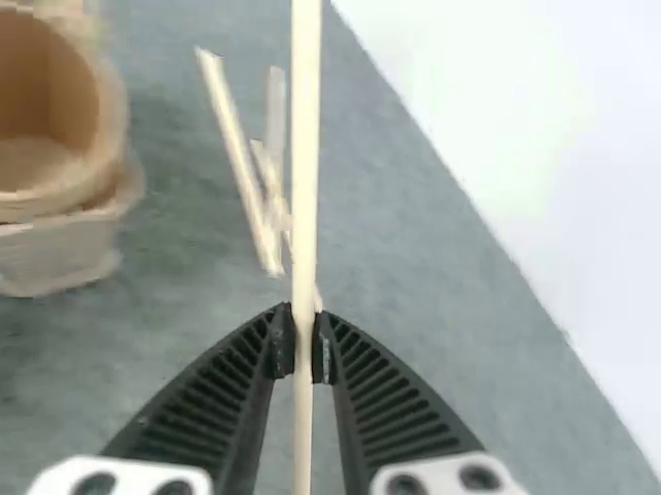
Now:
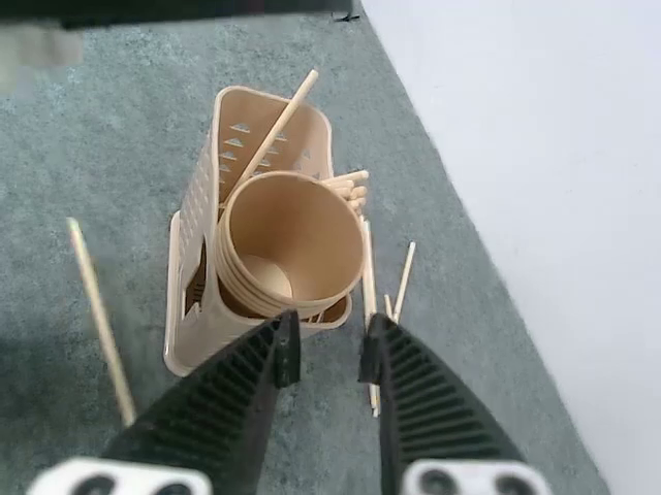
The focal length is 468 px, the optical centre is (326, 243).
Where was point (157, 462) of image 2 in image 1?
on the gripper
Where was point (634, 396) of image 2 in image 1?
[542, 203]
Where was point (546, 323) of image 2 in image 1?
[453, 147]
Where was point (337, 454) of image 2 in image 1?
hidden
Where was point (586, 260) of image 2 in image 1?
[485, 69]
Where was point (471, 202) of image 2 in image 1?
[360, 24]
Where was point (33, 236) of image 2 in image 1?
out of view
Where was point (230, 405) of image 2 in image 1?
on the gripper
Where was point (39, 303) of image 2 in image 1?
out of view
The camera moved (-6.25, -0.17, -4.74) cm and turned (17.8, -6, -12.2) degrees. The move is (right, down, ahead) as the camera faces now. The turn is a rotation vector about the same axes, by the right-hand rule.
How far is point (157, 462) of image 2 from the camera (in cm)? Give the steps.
In image 1: it moves with the camera, so can't triangulate
Depth by eye ~ 8.1 cm
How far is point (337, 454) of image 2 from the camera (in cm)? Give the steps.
In image 1: hidden, so can't triangulate
Depth by eye ~ 37.6 cm
